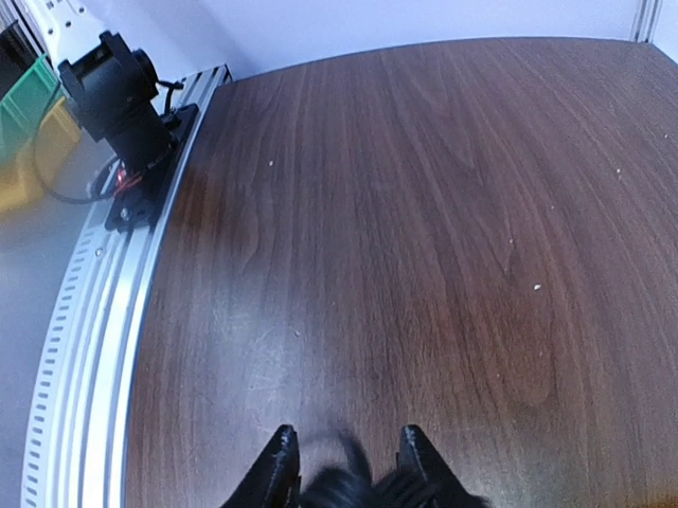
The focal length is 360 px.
Find the distance between the spot at (123,176) and the camera. Measure in cm. Return JSON. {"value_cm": 34.6}
Find the distance between the spot at (439,80) and the camera. Measure in cm. Return JSON. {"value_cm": 35.5}
Find the distance between the spot at (498,359) and the camera. Measure in cm. Return JSON. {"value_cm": 19.0}
Find the distance between the spot at (463,297) and the camera. Measure in cm. Return JSON. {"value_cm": 21.6}
Find the distance between the spot at (228,212) and the camera. Measure in cm. Return JSON. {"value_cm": 29.6}
Find the distance between the spot at (385,300) and the camera. Measure in cm. Return JSON. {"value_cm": 22.5}
